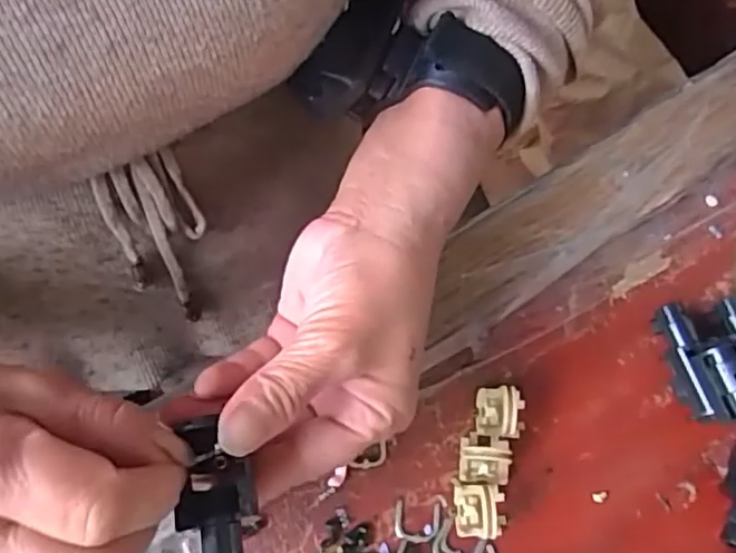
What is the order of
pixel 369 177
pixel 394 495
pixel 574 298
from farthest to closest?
pixel 574 298
pixel 394 495
pixel 369 177

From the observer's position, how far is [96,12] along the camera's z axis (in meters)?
0.197

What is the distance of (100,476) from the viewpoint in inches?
7.03

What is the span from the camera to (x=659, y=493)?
0.988 ft

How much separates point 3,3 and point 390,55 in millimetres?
151

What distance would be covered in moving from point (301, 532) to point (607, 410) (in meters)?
0.148

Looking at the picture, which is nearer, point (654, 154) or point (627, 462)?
point (627, 462)

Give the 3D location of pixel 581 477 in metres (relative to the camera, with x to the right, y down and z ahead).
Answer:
(0.094, 0.089, 0.302)

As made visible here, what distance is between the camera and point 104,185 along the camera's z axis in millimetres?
279

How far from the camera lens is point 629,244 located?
13.48 inches

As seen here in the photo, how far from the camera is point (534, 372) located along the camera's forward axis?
319 millimetres

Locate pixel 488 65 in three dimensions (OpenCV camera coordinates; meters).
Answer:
(0.049, -0.086, 0.276)

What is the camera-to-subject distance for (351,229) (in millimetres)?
251

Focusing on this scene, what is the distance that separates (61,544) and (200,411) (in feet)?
0.216

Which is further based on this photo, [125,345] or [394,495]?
[125,345]

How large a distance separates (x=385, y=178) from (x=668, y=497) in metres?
0.189

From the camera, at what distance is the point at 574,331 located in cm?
32.5

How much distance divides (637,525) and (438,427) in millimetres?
94

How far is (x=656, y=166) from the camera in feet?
1.107

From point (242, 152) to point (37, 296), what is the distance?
0.115 m

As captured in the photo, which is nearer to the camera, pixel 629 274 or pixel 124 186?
pixel 124 186

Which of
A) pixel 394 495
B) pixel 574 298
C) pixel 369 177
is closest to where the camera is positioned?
pixel 369 177

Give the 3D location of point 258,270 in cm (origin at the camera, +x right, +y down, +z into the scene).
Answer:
(-5.7, -0.3, 35.5)
